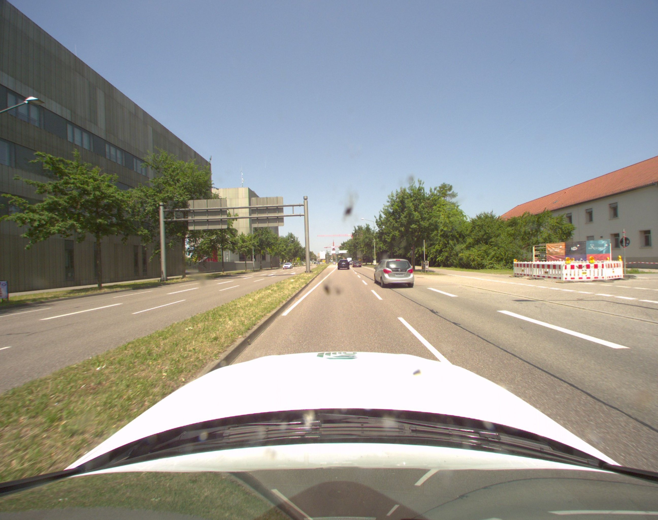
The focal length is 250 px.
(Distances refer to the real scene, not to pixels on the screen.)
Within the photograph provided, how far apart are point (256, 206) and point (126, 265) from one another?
17.5 m

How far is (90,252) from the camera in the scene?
79.9 feet

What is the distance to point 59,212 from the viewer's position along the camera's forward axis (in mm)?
16951

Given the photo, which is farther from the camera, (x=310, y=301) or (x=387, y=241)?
(x=387, y=241)

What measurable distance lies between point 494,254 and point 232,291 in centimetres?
2760

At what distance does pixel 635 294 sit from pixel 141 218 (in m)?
35.4

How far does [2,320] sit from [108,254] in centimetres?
2166

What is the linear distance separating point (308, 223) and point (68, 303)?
691 inches

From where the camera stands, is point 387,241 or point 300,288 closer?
point 300,288

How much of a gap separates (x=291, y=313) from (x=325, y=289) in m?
5.79

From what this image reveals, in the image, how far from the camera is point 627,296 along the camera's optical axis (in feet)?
28.7

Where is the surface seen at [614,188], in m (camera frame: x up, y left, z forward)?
(8.39, -33.93, 29.70)

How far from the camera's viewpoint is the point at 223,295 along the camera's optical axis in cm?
1180

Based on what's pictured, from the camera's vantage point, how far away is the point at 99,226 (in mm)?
17408

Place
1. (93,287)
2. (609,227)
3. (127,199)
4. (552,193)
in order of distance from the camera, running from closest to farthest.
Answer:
(127,199)
(93,287)
(609,227)
(552,193)

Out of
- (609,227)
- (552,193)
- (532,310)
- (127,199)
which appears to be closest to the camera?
(532,310)

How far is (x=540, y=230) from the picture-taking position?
2676 cm

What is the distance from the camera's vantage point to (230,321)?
541 cm

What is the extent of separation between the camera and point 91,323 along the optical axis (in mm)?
6913

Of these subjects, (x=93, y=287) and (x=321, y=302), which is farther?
(x=93, y=287)

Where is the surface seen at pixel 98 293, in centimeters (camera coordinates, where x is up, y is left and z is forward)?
(-229, 1570, 1642)

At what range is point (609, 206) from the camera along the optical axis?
28.9m

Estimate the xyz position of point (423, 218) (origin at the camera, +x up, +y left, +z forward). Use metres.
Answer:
(4.19, -9.68, 26.46)
